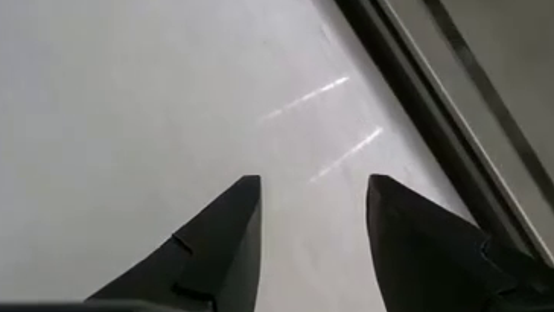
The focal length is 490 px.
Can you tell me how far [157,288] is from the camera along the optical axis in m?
0.062

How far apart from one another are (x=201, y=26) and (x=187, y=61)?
0.024m

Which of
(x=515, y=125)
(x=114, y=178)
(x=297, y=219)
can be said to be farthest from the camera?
(x=515, y=125)

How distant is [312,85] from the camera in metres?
0.296

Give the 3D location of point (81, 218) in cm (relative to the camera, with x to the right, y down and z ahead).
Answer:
(-8.9, 2.8, 22.8)

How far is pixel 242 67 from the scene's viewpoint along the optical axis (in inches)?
11.04

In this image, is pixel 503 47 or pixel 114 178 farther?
pixel 503 47

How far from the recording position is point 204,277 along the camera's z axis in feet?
0.212

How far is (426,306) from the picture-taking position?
8.1 centimetres

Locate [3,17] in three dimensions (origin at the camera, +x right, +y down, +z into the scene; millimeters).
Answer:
(-132, -67, 234)

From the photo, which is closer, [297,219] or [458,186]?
[297,219]

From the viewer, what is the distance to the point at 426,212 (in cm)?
8.9

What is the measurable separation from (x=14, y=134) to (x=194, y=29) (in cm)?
10.7

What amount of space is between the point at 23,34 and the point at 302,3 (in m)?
0.161

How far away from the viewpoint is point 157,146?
25.0 cm

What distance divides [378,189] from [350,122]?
0.661 feet

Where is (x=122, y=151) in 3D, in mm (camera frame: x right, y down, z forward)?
(-75, -3, 242)

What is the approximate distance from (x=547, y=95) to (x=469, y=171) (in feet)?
5.250

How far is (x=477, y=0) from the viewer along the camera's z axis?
5.463 ft

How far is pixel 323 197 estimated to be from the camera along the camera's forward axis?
282mm

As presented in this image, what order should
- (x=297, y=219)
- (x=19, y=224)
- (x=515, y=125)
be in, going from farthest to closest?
(x=515, y=125), (x=297, y=219), (x=19, y=224)

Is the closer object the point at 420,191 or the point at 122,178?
the point at 122,178

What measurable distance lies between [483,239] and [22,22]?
0.774ft
